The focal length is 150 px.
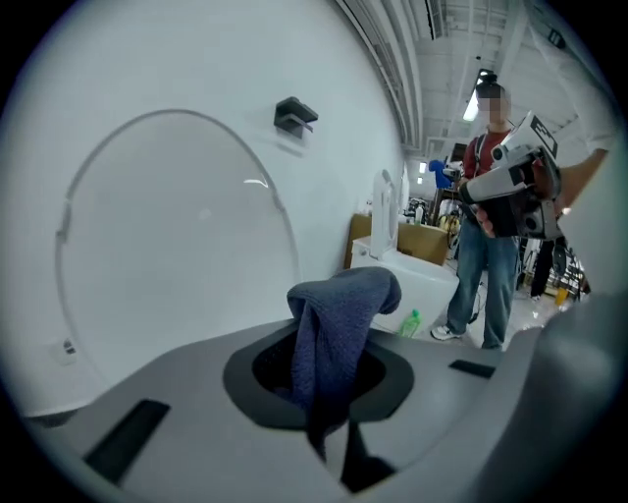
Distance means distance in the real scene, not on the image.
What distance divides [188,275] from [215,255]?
41 mm

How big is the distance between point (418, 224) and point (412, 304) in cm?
63.0

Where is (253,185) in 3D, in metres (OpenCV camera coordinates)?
(-0.092, -0.096, 0.206)

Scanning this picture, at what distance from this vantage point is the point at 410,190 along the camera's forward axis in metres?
4.597

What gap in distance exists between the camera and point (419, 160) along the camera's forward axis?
12.778 feet

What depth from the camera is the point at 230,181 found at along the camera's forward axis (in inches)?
6.91

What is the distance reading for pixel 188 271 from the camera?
14.3 cm

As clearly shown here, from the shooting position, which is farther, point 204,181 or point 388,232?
point 388,232

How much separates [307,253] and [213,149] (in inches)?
29.27

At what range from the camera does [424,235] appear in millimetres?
960

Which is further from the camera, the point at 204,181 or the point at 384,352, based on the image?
the point at 204,181

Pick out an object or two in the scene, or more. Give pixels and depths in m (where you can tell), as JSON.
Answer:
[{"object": "cloth", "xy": [343, 305]}, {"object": "raised lid", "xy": [177, 245], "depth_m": 0.131}]

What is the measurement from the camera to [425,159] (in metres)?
3.689

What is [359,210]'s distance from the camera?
140.5cm

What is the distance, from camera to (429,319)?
2.245 ft

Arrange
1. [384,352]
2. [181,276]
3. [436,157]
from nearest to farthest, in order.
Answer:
[384,352], [181,276], [436,157]

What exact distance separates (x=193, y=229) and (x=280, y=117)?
58.7cm

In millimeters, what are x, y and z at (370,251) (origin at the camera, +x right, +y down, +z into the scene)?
(329, 16, 833)
